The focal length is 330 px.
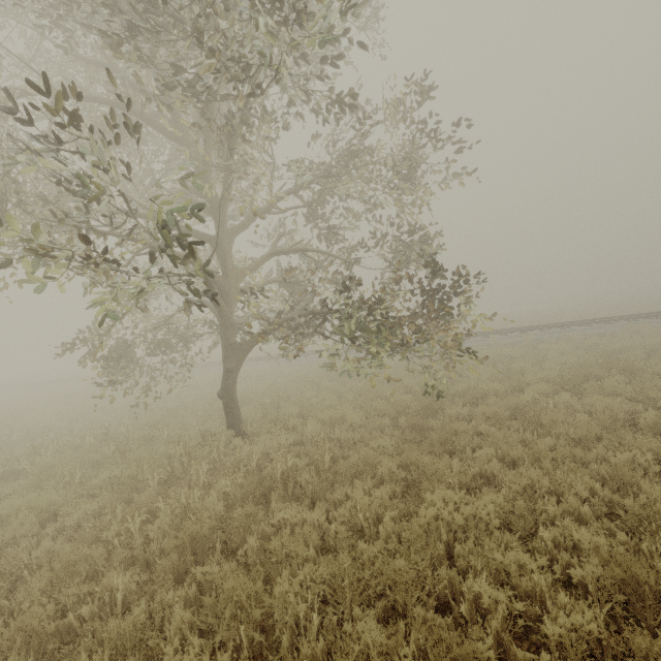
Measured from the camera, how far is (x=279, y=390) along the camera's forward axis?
13.5m

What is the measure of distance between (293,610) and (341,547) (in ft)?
4.16

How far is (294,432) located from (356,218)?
5.98 meters

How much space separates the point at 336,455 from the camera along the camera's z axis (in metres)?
7.25

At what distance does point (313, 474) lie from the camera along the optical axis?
5922mm

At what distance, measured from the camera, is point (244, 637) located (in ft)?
10.5

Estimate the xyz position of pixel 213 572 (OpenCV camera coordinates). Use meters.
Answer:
(-1.46, 3.03, 4.13)

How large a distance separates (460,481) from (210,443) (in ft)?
19.5

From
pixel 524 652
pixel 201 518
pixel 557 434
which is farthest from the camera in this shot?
pixel 557 434

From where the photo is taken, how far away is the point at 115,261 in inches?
152

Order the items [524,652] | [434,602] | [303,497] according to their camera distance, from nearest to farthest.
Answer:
[524,652], [434,602], [303,497]

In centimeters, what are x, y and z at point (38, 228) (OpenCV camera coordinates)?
(-350, -122, 397)

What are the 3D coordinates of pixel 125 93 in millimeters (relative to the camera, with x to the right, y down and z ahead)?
(-5413, -6259, 8727)

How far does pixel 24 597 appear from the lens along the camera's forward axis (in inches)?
166

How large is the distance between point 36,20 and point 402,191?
40.7ft

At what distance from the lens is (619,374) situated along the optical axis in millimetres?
9641

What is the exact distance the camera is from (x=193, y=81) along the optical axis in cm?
514

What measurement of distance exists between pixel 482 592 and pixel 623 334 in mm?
17692

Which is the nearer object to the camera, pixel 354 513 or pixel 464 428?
pixel 354 513

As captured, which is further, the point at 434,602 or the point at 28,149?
the point at 28,149

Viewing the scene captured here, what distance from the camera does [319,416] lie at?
30.7 feet

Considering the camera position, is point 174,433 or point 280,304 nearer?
point 280,304

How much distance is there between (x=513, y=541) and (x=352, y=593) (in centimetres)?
204
